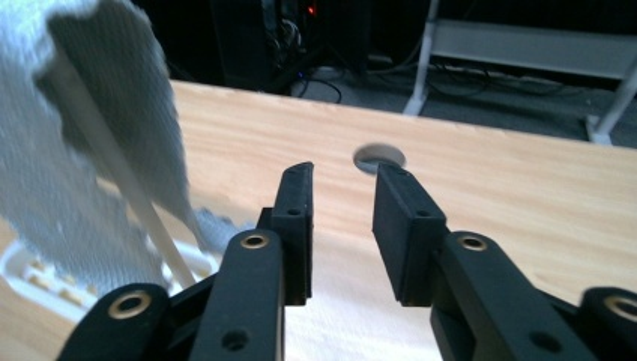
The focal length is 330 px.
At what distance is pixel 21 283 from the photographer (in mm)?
215

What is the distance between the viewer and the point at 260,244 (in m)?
0.07

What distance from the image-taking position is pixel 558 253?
22.7cm

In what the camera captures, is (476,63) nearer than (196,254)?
No

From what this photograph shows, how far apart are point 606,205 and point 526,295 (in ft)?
0.91

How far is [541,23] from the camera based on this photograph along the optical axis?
145.9cm

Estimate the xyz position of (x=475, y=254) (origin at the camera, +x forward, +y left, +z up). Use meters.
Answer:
(0.067, -0.032, -0.015)

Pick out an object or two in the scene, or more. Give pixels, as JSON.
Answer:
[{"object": "cloth", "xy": [45, 164]}]

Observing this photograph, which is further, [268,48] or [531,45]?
[268,48]

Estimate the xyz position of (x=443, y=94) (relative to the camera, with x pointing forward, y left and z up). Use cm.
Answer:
(162.3, -62.8, 42.9)

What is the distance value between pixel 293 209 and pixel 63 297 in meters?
0.22

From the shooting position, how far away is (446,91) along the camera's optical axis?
5.397 ft

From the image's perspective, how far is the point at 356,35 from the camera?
4.727 ft

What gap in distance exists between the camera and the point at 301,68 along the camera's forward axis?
68.98 inches

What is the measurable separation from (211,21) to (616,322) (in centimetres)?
134.7

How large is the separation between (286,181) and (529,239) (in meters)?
0.22

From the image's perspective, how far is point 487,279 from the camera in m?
0.06

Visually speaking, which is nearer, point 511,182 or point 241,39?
point 511,182
